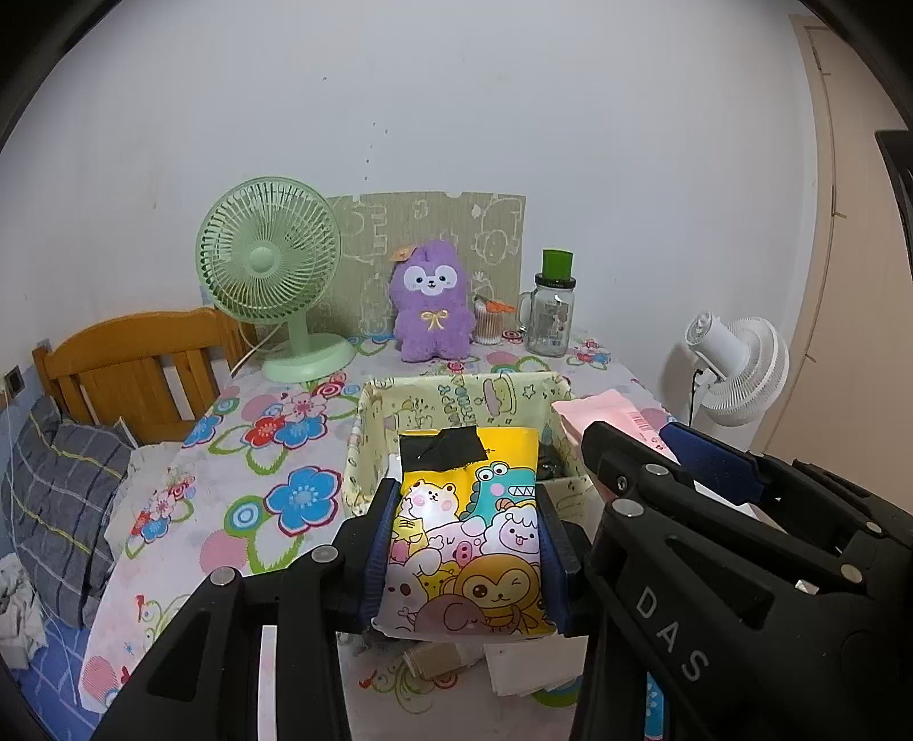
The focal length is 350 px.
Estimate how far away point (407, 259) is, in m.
0.583
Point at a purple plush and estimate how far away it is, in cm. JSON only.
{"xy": [434, 308], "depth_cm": 56.1}
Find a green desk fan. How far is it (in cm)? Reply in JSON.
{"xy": [269, 274], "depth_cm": 39.3}
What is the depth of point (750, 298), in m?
0.761
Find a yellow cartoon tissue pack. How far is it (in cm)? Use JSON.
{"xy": [468, 530], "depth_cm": 9.7}
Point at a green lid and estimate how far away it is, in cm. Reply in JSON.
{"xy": [557, 265], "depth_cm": 53.7}
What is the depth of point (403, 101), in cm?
46.2
